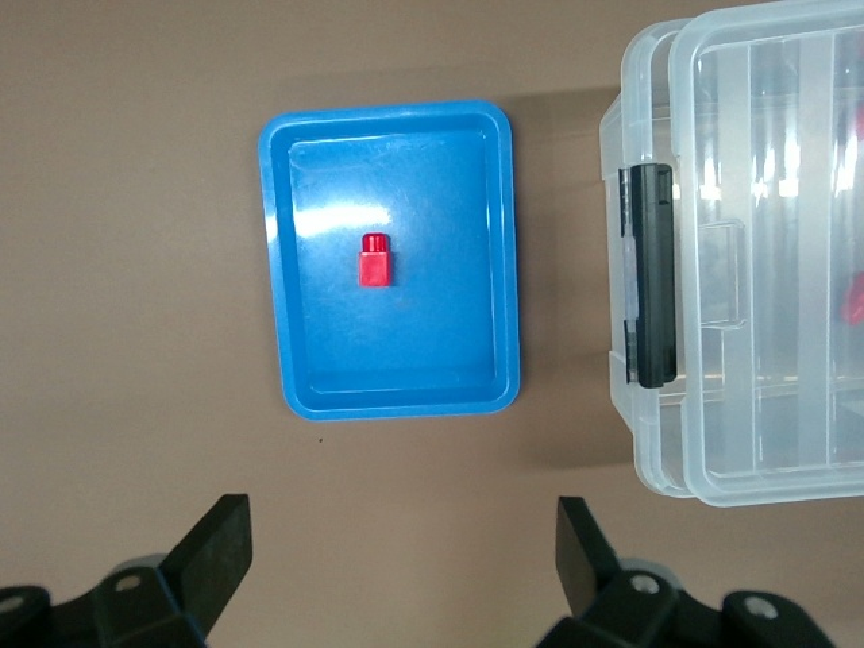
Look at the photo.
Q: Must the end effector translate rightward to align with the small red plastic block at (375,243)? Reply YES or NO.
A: NO
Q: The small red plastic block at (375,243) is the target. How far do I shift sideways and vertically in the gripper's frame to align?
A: It's 5.5 cm to the left and 11.9 cm up in the gripper's frame.
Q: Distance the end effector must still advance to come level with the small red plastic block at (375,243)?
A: 40.9 cm from the fingertips.
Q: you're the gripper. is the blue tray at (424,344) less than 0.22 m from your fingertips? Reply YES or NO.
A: NO
